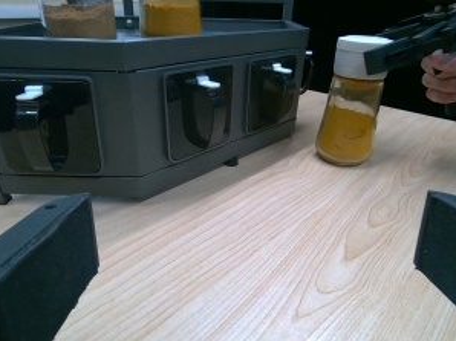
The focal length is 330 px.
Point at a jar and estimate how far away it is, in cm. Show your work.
Pixel: (348, 129)
Edge pixels: (330, 96), (378, 104)
Size in the image = √((378 - 330)² + (104 - 96)²) = 49 px
Real size ≈ 5.2 cm
Depth = focal length · real size / size in the image = 330 · 5.2 / 49 = 35.0 cm
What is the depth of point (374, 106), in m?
0.361
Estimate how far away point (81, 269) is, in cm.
8.6
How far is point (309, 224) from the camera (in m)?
0.291
